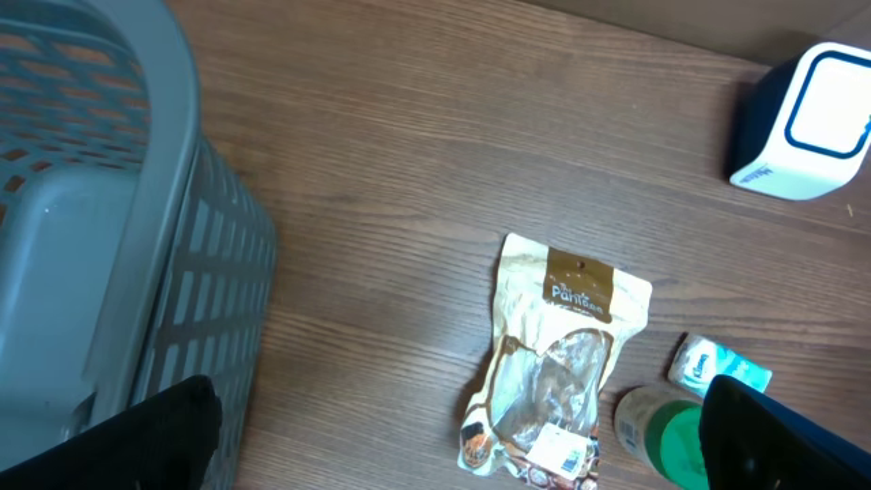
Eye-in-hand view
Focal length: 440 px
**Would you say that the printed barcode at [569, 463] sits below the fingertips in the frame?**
Yes

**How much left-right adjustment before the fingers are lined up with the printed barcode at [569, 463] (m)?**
Right: 0.117 meters

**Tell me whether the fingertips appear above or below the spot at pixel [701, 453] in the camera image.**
Above

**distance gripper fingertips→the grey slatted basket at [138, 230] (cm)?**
Approx. 12.7 centimeters

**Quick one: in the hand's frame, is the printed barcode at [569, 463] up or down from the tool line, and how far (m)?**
Down: 0.270 meters

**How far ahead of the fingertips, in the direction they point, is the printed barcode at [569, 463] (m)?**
Approx. 0.194 meters

